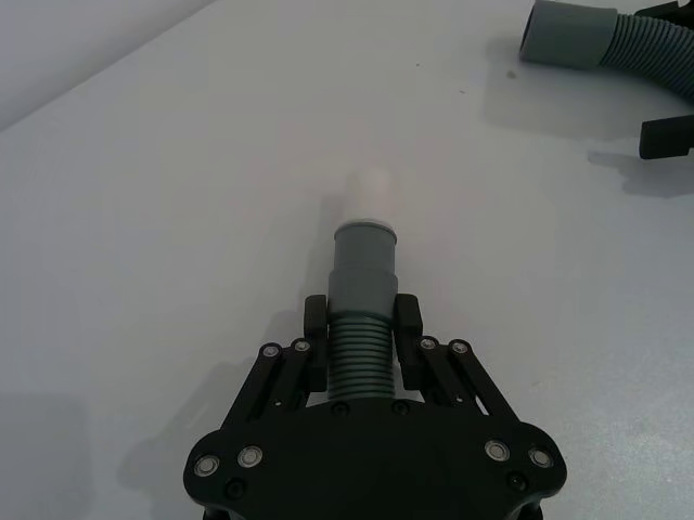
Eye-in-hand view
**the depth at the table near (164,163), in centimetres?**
Approximately 22.4 cm

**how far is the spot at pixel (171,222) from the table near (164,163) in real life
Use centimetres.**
Approximately 3.9 cm

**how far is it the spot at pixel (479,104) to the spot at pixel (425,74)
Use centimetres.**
Approximately 3.7 cm

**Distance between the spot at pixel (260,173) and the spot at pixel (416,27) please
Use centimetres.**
Approximately 14.1 cm

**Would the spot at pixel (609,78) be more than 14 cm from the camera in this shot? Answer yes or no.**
Yes

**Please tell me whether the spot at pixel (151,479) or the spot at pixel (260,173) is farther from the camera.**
The spot at pixel (260,173)

